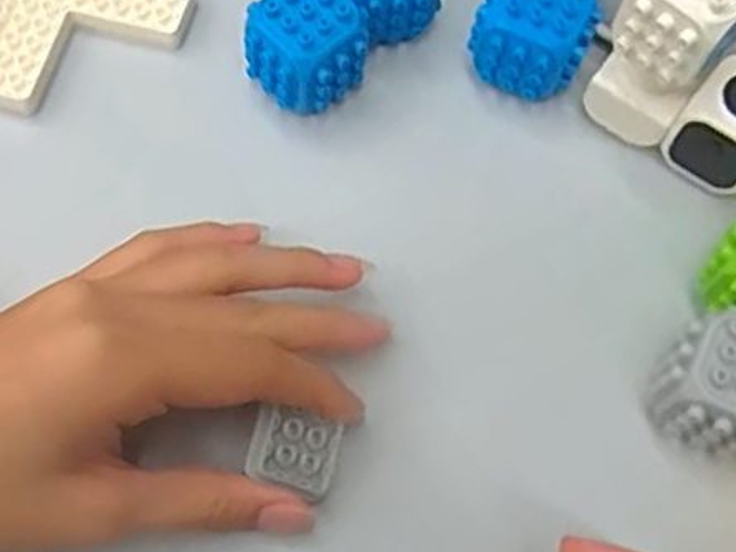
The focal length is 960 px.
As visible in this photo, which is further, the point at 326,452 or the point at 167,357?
the point at 326,452

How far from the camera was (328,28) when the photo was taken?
315mm

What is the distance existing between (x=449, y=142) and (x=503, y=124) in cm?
2.0

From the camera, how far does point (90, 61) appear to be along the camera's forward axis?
1.131 feet

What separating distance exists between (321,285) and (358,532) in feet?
0.248

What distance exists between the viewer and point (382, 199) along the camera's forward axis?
0.337 metres

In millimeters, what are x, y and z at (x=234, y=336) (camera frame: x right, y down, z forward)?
(-37, 17, 261)

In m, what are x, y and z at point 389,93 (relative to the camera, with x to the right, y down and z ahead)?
(0.007, -0.065, 0.349)

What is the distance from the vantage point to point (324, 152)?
1.116ft

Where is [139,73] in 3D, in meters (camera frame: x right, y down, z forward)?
(-0.082, -0.073, 0.345)

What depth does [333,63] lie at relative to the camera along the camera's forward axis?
0.318m

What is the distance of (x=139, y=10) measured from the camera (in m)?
0.347

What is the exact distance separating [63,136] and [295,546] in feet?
0.547

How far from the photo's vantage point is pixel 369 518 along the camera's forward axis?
284 mm

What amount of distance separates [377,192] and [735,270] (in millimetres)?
116

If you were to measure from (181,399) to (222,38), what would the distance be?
16.1cm

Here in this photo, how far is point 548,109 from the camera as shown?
1.140 ft

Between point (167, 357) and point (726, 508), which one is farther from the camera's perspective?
point (726, 508)

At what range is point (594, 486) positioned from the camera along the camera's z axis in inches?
11.70

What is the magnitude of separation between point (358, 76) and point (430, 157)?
38 millimetres
